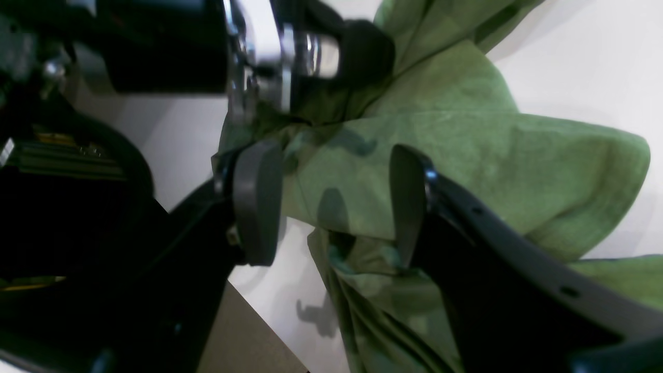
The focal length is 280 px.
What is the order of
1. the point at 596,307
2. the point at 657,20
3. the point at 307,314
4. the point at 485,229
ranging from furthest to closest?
the point at 307,314 → the point at 657,20 → the point at 485,229 → the point at 596,307

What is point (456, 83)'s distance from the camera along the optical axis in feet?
0.627

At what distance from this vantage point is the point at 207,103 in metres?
0.356

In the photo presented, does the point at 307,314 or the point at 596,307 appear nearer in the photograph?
the point at 596,307

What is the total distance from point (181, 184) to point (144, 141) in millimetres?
124

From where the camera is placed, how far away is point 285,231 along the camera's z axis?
280 mm

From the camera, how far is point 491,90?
182 millimetres

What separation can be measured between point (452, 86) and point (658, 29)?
10.5cm

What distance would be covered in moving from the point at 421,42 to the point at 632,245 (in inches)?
6.93

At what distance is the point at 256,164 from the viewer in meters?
0.087

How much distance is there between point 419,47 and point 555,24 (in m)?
0.080

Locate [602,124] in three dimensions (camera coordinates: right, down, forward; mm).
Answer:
(154, -36, 160)

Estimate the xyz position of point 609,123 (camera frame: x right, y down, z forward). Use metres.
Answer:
(0.156, -0.036, 0.158)

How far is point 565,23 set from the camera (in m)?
0.168

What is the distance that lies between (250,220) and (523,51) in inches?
7.80

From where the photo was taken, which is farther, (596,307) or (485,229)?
(485,229)

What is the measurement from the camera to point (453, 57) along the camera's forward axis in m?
0.194

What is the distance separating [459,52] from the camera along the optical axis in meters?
0.193

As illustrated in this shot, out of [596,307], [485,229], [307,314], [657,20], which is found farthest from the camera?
[307,314]

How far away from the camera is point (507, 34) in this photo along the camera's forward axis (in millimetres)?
185

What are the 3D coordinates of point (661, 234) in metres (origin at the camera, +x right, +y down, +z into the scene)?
(0.178, 0.026, 0.150)

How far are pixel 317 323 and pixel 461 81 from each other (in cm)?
22.9

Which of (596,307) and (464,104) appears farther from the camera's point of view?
(464,104)
